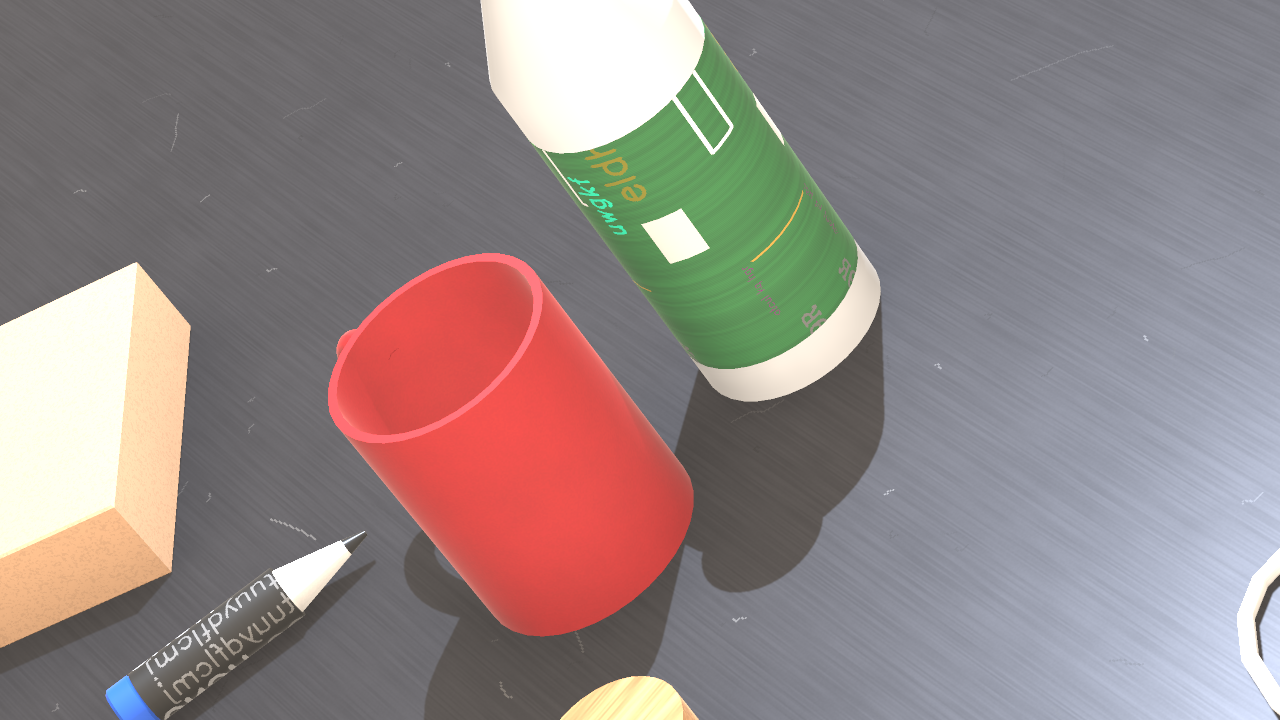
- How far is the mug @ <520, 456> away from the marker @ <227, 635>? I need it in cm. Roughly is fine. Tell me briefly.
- Around 15 cm.
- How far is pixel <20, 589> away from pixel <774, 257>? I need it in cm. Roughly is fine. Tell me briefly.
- Around 29 cm.
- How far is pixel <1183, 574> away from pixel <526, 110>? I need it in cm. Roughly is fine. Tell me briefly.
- Around 23 cm.
